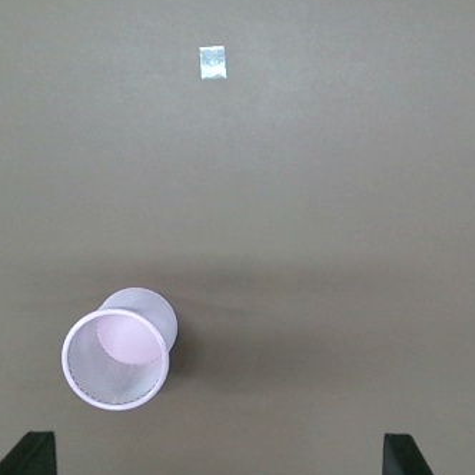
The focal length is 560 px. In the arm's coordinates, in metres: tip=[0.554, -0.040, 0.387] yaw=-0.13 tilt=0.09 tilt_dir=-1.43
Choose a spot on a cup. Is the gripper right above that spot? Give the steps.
Cup: at (116, 348)
Where the gripper would land: (236, 230)
Gap right in the picture ≈ -0.126 m
Gap up in the picture ≈ -0.117 m
Picture right, in the arm's axes = (cos(yaw), sin(yaw)) = (cos(-0.13), sin(-0.13)) = (0.992, -0.130)
Picture up, in the arm's axes = (-sin(yaw), cos(yaw)) = (0.130, 0.992)
Move = gap right * picture right + gap up * picture up = -0.126 * (0.992, -0.130) + (-0.117) * (0.130, 0.992) = (-0.140, -0.100) m
Target = tip + move = (0.554, -0.040) + (-0.140, -0.100) = (0.414, -0.140) m
Distance to move = sqrt((-0.140)^2 + (-0.100)^2) = 0.172 m
Lined up (within 0.02 m)? 0.172 >= 0.02, so no
